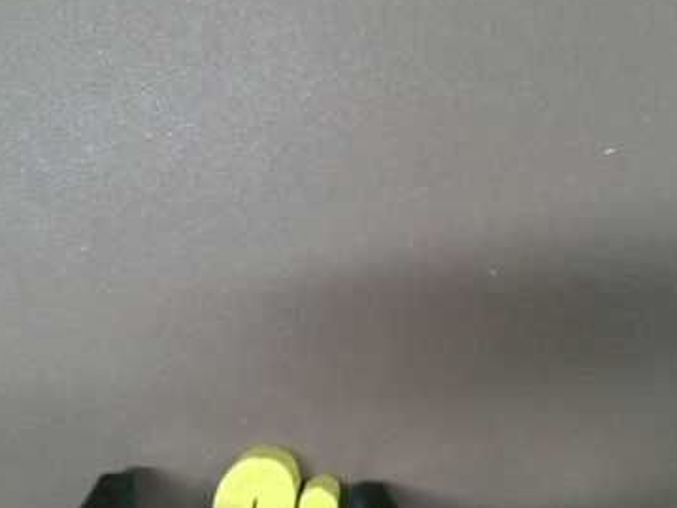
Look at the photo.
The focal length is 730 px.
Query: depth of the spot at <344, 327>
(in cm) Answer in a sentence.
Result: Looking through the camera, the spot at <344, 327> is about 15.2 centimetres away.
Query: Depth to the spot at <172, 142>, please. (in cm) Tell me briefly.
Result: The depth at the spot at <172, 142> is 15.2 centimetres.
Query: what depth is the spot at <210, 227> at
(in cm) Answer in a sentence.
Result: The distance between the lens and the spot at <210, 227> is 15.3 centimetres.
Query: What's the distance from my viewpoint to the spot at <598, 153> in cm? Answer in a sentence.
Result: In camera coordinates, the spot at <598, 153> has a depth of 14.5 centimetres.
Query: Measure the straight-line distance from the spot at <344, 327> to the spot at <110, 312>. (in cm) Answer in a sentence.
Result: In the real scene, the spot at <344, 327> and the spot at <110, 312> are separated by 5.1 centimetres, point to point.
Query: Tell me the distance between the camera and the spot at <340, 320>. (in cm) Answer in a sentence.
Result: Looking through the camera, the spot at <340, 320> is about 15.2 centimetres away.
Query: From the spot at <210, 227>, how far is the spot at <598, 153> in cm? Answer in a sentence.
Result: The distance separating the spot at <210, 227> and the spot at <598, 153> is roughly 7.9 centimetres.
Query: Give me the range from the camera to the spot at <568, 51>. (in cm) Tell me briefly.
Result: The spot at <568, 51> sits 14.4 centimetres from the camera.
